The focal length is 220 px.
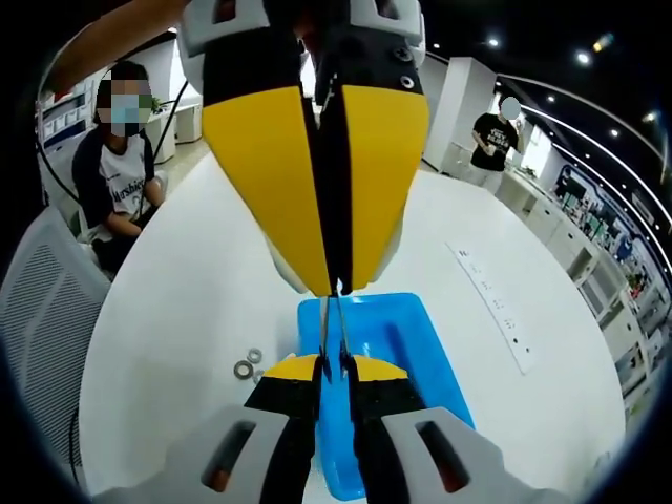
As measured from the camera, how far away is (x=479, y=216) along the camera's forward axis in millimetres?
557

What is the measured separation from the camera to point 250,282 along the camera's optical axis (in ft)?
0.837

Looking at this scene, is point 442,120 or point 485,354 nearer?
point 485,354

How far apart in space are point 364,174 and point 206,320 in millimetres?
234

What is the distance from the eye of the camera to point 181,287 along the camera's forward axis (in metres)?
0.225

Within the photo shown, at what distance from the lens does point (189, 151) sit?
8.809ft

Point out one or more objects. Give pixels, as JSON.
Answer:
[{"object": "tweezers", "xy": [323, 315]}]

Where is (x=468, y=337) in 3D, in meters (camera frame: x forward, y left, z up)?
(0.246, -0.174, -0.107)

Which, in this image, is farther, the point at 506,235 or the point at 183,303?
the point at 506,235

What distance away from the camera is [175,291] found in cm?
21.8

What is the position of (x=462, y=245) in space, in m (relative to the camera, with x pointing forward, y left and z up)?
(0.413, -0.260, 0.026)

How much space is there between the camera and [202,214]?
33.7 centimetres

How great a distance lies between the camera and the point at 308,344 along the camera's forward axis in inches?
6.67

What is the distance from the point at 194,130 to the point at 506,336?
463.7 centimetres

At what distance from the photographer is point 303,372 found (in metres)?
0.086

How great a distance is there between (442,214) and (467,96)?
4.098 m

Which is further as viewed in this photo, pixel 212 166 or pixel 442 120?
pixel 442 120

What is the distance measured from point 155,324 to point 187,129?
14.407 ft
